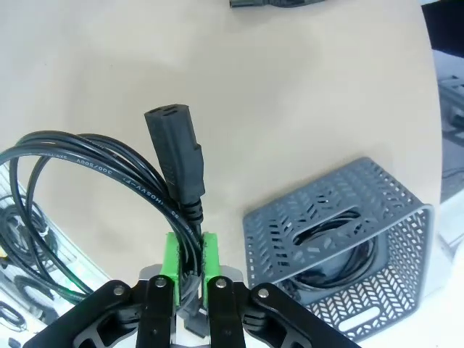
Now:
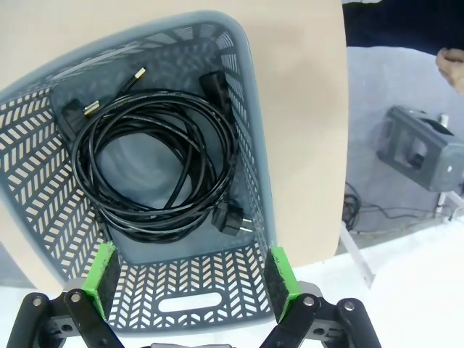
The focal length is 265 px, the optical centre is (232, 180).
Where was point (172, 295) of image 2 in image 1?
[346, 317]
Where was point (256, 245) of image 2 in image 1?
[390, 267]
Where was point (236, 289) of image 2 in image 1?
[386, 300]
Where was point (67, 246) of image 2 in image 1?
hidden
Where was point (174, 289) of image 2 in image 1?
[345, 313]
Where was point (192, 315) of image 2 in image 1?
[364, 326]
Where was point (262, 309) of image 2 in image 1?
[406, 308]
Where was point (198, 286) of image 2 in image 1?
[361, 306]
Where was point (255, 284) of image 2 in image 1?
[397, 294]
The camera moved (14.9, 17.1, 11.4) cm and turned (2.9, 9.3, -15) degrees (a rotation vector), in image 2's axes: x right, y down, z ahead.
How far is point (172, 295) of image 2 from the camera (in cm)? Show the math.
Same point in image 1: (346, 317)
Lens distortion: too large to triangulate
Depth by eye: about 32.3 cm
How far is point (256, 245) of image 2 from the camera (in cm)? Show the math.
Same point in image 1: (390, 267)
Lens distortion: too large to triangulate
Depth by eye: about 36.3 cm
